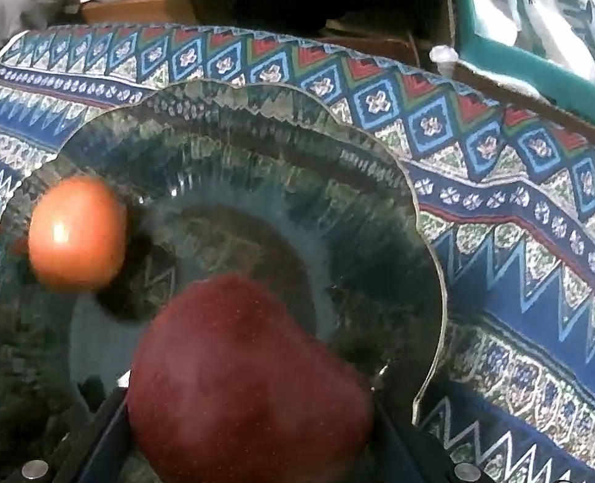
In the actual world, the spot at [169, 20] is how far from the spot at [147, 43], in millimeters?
I get 482 millimeters.
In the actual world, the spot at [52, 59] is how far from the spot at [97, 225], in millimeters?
I get 277 millimeters.
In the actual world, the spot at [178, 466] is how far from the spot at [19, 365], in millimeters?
I get 167 millimeters.
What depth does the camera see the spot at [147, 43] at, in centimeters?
Roughly 26.9 centimeters from the viewpoint.
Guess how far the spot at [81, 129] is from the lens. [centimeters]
The spot at [81, 129] sits about 20.0 centimeters away.
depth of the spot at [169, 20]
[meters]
The camera is 0.639 meters from the spot at [169, 20].
